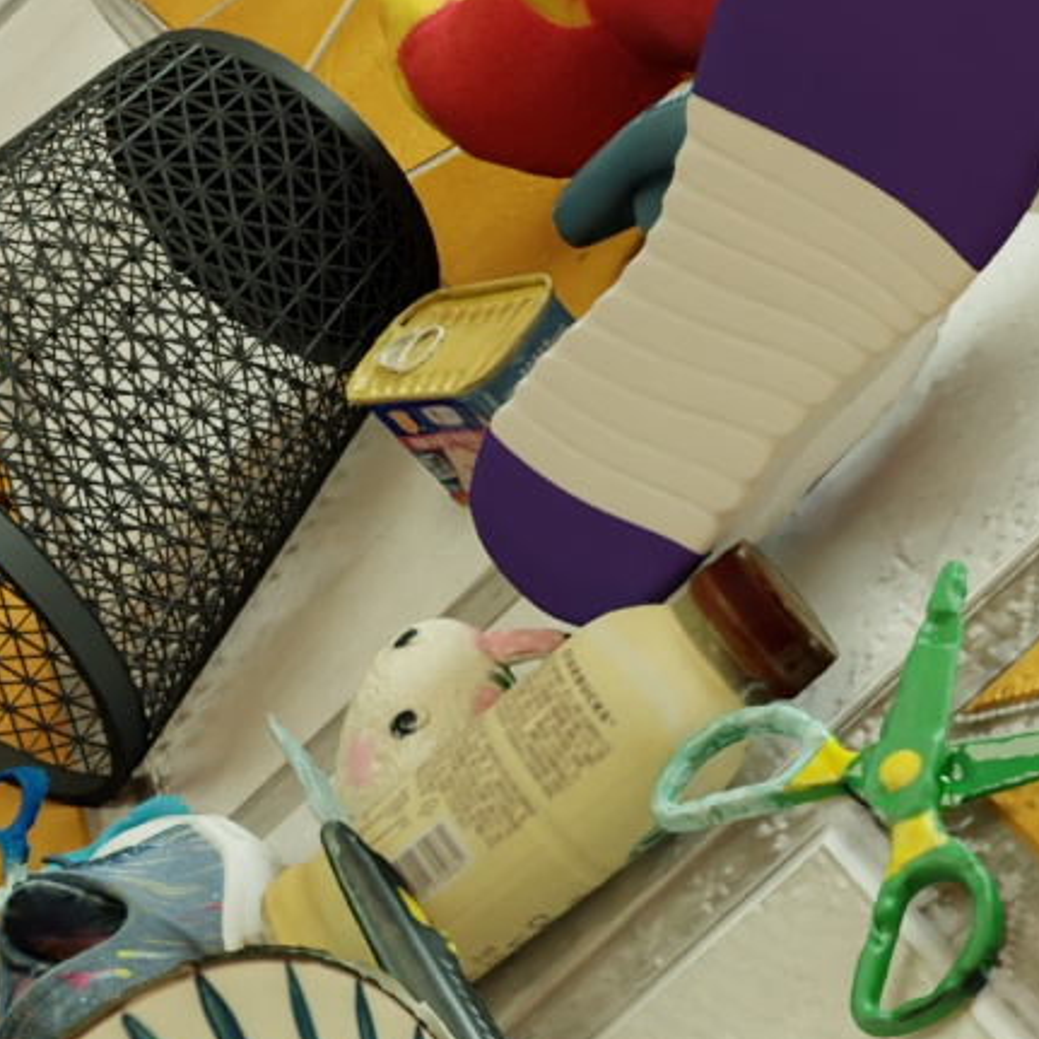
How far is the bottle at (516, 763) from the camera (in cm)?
57.8
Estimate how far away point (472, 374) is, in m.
0.738
